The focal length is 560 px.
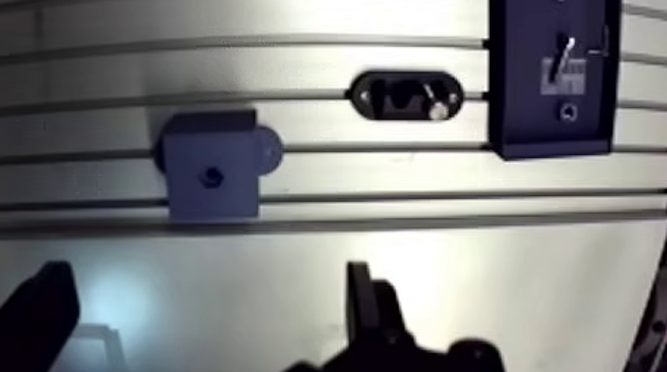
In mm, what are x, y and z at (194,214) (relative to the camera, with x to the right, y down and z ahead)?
(-114, 23, 453)

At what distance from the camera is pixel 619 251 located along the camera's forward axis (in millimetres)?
584

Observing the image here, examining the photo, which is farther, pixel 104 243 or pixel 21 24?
pixel 104 243

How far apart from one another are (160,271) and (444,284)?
29.1 centimetres

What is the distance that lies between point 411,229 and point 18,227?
1.318 feet

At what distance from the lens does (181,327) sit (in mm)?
560

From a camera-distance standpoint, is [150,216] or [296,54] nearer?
[296,54]

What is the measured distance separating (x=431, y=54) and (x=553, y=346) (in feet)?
1.244

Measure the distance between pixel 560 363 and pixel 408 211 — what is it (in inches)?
11.79

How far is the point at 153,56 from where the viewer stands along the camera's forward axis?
1.546 feet

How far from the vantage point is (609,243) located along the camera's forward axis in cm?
57.8

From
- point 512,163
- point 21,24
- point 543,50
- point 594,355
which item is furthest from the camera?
point 594,355

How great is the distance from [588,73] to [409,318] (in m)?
0.315

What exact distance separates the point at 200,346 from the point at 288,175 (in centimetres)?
21.1

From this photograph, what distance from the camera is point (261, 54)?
18.98 inches

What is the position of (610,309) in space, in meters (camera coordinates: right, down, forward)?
(0.339, 0.147, 0.614)

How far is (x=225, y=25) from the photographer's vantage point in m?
0.469

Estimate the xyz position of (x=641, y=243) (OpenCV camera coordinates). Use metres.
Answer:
(0.361, 0.064, 0.584)

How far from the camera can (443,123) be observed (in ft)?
1.711

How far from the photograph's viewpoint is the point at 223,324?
564 mm

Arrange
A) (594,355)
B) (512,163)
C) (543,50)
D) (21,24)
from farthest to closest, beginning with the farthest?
(594,355) → (512,163) → (543,50) → (21,24)

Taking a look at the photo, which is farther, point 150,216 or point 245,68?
point 150,216

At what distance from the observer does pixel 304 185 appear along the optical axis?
1.737ft
